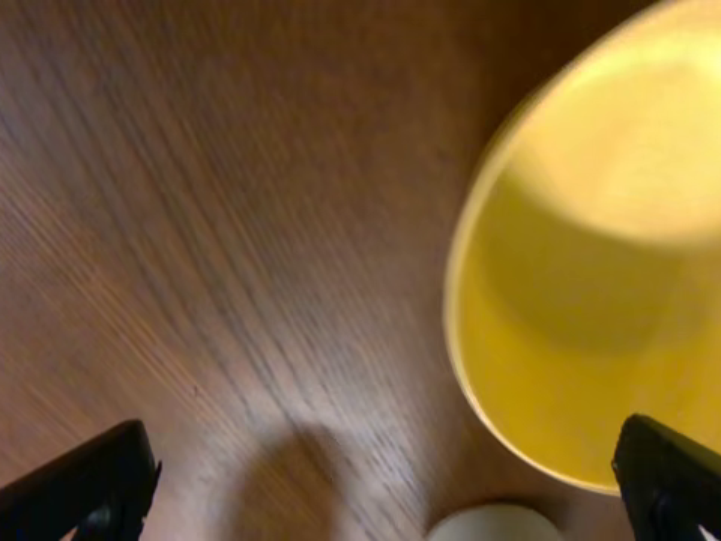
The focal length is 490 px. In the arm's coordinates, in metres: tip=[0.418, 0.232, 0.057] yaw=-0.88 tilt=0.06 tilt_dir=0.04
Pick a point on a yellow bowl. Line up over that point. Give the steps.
Yellow bowl: at (657, 272)
Going straight down, the gripper lands at: (381, 298)
Error right in the image ≈ 0.085 m
Error up in the image ≈ 0.010 m
Image right, in the arm's axes = (cos(yaw), sin(yaw)) = (cos(-0.88), sin(-0.88)) = (0.637, -0.771)
Image up, in the arm's axes = (-sin(yaw), cos(yaw)) = (0.771, 0.637)
Move = error right × image right + error up × image up = 0.085 × (0.637, -0.771) + 0.010 × (0.771, 0.637) = (0.062, -0.059) m
New position = tip + move = (0.418, 0.232) + (0.062, -0.059) = (0.480, 0.173) m
Length of the move = √(0.062² + (-0.059)²) = 0.086 m
Lined up already (within 0.02 m)? 0.086 ≥ 0.02, so no
